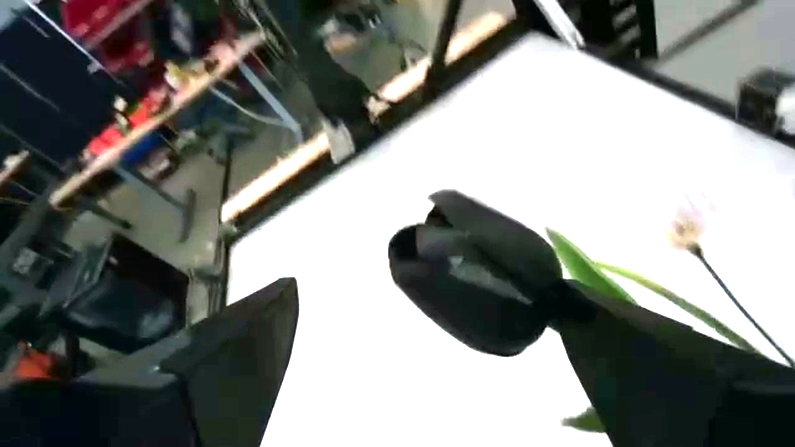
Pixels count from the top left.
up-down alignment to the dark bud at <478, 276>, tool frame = 8 millimeters up
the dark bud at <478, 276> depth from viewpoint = 103 millimeters
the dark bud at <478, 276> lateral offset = 10 millimeters right
